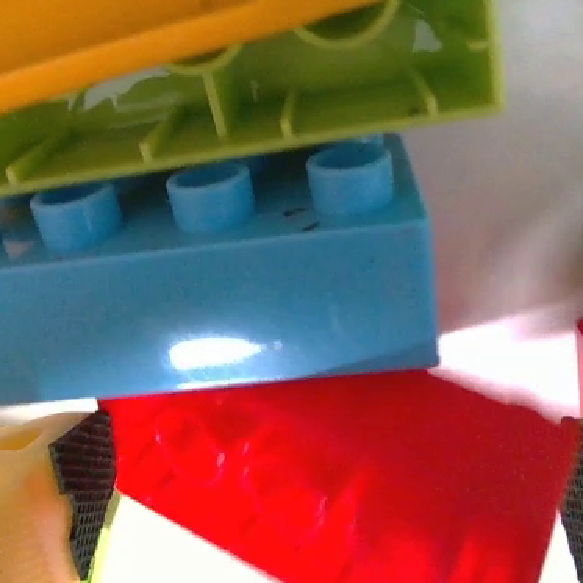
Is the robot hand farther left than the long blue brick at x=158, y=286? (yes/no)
no
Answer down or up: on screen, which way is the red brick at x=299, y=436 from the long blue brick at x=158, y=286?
down
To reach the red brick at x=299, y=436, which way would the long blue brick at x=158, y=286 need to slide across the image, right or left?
right
